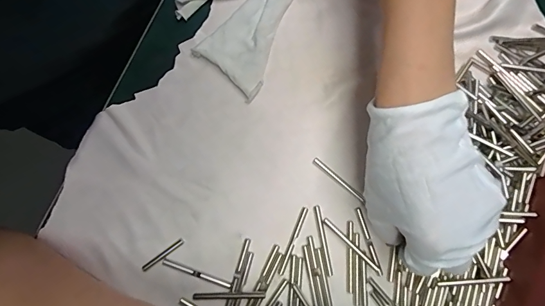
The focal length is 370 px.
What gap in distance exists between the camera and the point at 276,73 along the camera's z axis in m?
0.301

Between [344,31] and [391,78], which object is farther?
[344,31]

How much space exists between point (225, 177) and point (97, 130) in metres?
0.105

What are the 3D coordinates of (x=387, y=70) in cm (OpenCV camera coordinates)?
(6.8, -4.9, 21.2)

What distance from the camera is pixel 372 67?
302 mm

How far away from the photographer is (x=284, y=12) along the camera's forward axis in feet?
1.000

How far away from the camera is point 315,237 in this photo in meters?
0.287

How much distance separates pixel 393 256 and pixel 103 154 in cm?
23.9

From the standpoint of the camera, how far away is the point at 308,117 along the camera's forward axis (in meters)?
0.301

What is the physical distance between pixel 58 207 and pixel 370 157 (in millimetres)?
231

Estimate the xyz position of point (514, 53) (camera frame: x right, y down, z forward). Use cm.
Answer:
(21.3, -8.8, 31.2)

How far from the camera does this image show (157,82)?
29.5 centimetres

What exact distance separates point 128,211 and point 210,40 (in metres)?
0.147

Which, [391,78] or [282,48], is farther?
[282,48]

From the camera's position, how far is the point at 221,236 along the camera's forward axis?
0.936 feet

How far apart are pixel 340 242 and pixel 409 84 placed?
138mm

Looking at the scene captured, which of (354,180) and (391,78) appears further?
(354,180)

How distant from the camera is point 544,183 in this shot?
291mm

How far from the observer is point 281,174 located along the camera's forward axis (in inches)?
11.57

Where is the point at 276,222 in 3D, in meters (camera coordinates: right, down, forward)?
(0.004, 0.054, 0.288)

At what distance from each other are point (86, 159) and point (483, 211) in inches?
10.96
